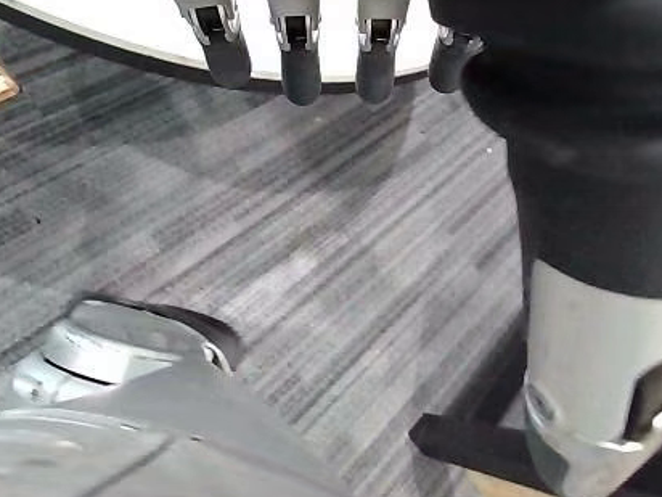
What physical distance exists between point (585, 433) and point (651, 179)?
4.8 centimetres

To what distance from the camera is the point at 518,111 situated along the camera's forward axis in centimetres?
5.8

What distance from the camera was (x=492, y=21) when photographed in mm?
55

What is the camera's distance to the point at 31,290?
564mm

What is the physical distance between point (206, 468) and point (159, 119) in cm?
60.0

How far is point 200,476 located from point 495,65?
11.9 cm

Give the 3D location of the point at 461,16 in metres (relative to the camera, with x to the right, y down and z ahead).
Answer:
(0.017, -0.030, 0.059)

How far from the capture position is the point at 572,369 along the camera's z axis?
0.243ft

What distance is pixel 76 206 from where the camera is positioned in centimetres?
60.1

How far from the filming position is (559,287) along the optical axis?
66 mm

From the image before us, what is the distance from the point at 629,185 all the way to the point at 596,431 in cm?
4.6

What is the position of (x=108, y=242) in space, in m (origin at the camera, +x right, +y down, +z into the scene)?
(-0.269, -0.010, 0.607)

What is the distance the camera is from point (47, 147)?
0.607 meters

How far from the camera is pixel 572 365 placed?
0.242 ft

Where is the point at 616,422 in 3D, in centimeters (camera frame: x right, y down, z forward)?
(4.5, 2.7, 7.7)

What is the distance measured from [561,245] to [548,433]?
1.69 inches

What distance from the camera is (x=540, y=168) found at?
0.060 meters
